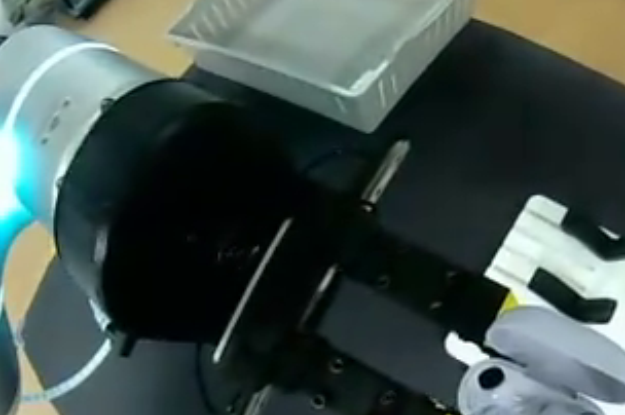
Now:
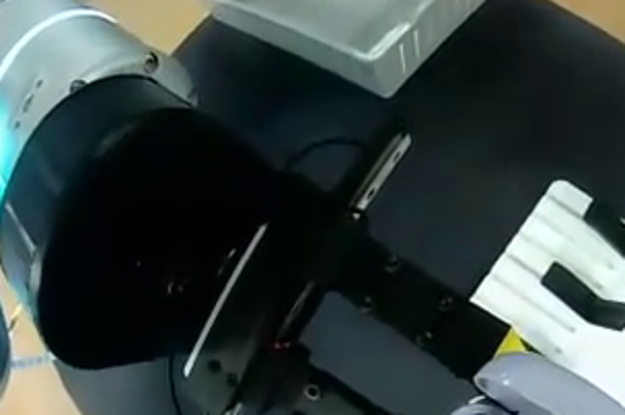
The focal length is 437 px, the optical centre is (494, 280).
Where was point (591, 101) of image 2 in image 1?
[558, 121]
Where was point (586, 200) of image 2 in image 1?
[562, 210]
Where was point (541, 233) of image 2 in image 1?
[523, 244]
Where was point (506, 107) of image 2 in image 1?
[481, 133]
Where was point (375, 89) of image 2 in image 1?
[357, 125]
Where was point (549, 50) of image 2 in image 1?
[516, 77]
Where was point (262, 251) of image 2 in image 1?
[285, 244]
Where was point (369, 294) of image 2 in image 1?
[385, 272]
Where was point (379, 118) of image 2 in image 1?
[364, 151]
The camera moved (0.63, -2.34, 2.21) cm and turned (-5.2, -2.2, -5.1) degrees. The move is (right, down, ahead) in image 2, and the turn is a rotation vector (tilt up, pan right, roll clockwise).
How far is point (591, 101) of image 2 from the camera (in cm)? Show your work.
In image 1: (558, 121)
Lens distortion: too large to triangulate
Estimated depth ~ 37.6 cm
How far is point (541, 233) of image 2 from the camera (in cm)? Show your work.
In image 1: (523, 244)
Lens distortion: small
With the camera's turn undone = (523, 244) rotated by (5.2, 2.2, 5.1) degrees = (545, 207)
Shift in y = 207 - 233 = -26 px
Pixels from centre = 207 - 280 = -73 px
Depth = (focal length * move down - pixels from centre * move ahead) / shift = (437 * (-2.34) - (-73) * 2.21) / (-26) = (-1022.58 - (-161.33)) / (-26) = -861.25 / (-26) = 33.1 cm
